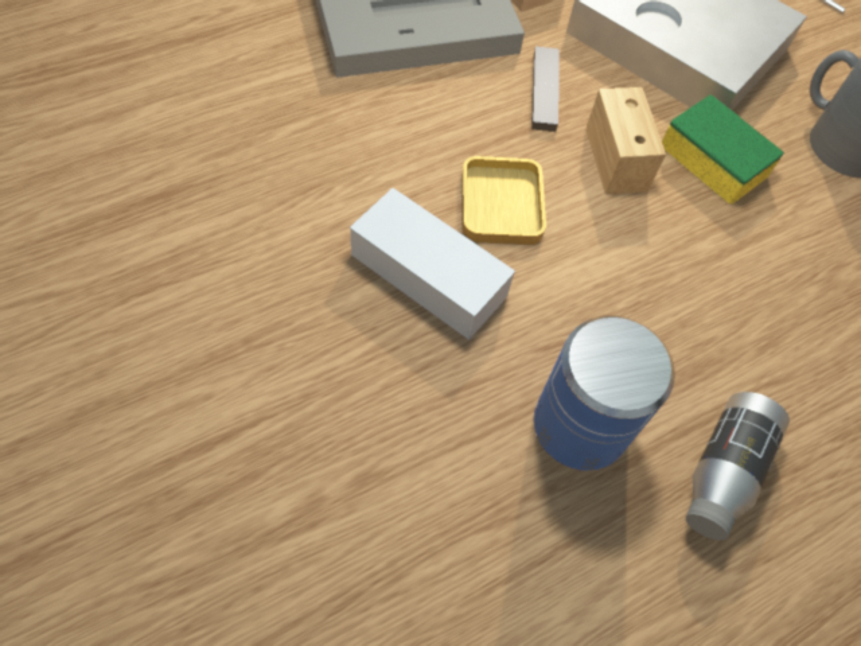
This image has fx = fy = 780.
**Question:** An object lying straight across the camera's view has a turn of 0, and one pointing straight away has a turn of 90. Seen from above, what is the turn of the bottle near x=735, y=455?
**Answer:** 58°

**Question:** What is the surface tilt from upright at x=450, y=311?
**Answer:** 0°

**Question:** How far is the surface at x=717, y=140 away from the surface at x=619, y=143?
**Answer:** 10.2 cm

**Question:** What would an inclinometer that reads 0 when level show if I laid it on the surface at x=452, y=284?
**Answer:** 0°

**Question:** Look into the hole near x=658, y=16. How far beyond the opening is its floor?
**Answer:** 0.8 cm

